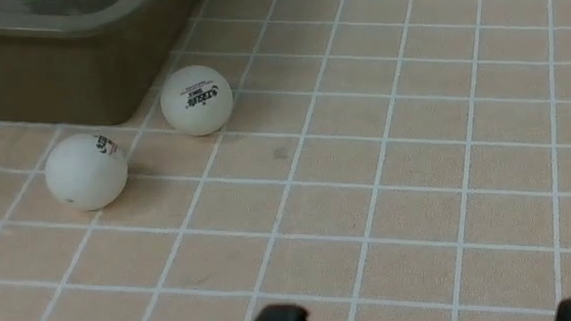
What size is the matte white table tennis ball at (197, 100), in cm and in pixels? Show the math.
Actual size ≈ 3.9 cm
Endpoints: (160, 100), (233, 100)
Apparent size = 233 - 160 = 73 px
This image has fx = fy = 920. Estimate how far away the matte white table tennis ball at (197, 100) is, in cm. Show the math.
Distance from the camera = focal length × actual size / apparent size = 920 × 3.9 / 73 = 49.2 cm
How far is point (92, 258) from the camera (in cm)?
46.7
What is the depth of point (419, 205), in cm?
48.5
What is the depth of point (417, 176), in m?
0.50
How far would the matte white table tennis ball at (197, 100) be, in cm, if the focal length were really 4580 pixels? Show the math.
Distance from the camera = focal length × actual size / apparent size = 4580 × 3.9 / 73 = 244.7 cm
